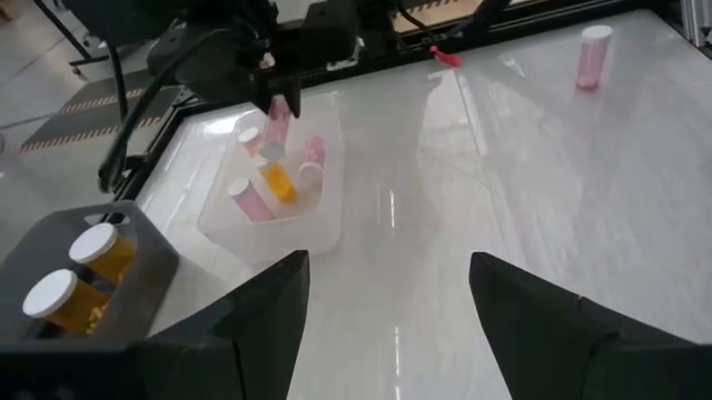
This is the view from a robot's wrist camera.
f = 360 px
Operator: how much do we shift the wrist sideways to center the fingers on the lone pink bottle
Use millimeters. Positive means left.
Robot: -232
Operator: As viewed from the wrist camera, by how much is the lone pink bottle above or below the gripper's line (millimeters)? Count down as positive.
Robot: -73
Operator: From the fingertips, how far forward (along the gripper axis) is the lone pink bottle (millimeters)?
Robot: 305
